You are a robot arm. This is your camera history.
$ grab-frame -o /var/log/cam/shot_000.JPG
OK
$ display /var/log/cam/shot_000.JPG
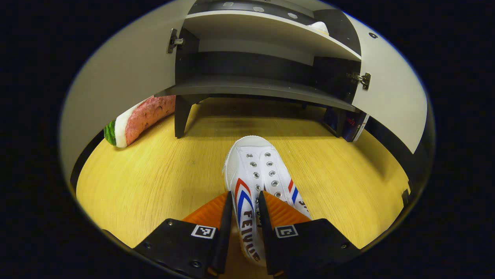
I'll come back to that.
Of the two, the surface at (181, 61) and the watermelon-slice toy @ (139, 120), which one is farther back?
watermelon-slice toy @ (139, 120)
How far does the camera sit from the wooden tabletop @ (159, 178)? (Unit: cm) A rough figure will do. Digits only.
17
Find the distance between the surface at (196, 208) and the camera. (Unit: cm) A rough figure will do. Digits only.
15
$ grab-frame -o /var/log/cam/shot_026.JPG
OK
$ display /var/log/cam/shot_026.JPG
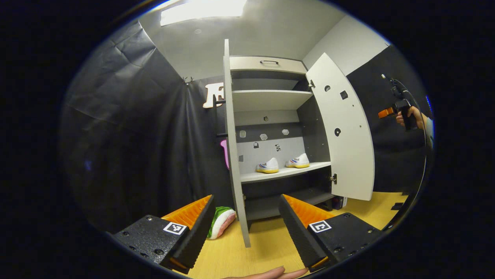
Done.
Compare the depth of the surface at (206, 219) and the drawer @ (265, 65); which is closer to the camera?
surface at (206, 219)
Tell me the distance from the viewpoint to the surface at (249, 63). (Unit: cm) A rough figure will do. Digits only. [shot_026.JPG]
62
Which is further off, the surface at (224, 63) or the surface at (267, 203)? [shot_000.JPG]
surface at (224, 63)
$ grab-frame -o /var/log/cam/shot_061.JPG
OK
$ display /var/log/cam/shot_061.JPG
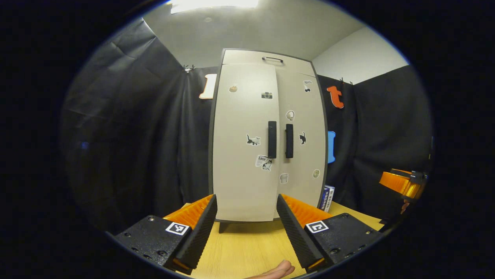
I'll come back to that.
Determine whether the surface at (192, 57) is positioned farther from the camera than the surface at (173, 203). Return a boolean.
true
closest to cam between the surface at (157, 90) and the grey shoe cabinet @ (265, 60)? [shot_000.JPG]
surface at (157, 90)
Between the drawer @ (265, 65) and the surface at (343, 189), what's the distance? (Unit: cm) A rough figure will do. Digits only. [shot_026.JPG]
86
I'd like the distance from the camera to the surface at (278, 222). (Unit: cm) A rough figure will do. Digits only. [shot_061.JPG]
55
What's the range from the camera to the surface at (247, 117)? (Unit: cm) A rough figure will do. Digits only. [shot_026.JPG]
79
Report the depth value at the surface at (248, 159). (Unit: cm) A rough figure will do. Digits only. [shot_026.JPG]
76
